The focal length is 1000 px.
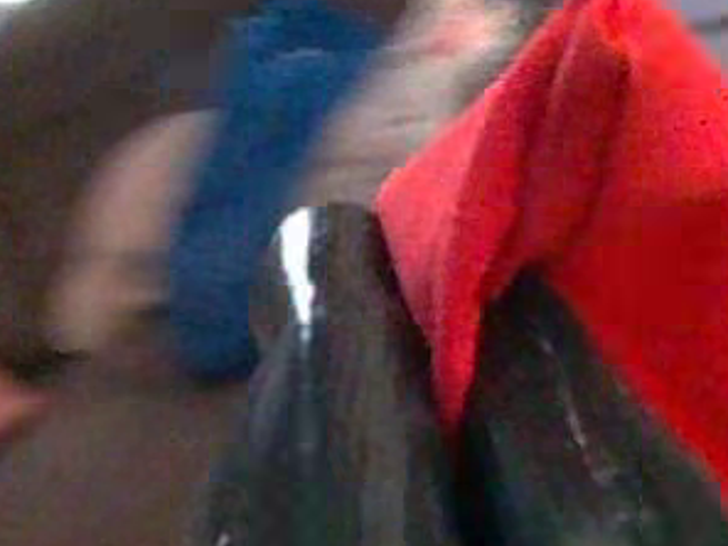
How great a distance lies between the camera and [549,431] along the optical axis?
6.1cm

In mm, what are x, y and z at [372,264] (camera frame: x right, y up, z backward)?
(1, 1, -74)

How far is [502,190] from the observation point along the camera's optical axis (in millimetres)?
71

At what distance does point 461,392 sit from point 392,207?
0.02m

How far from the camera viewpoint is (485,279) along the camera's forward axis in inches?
2.81

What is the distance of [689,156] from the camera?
0.257ft

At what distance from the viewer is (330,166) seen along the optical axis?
958 millimetres

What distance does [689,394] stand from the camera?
3.54 inches

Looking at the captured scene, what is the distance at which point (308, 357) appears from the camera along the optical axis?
6.5 cm

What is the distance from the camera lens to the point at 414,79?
3.276 feet

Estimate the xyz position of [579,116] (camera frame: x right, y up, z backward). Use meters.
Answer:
(0.016, 0.012, -0.074)

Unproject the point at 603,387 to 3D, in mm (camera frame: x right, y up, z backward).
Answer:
(15, -7, -64)

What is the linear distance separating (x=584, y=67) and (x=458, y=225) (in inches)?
0.59

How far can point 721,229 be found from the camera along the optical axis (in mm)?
82
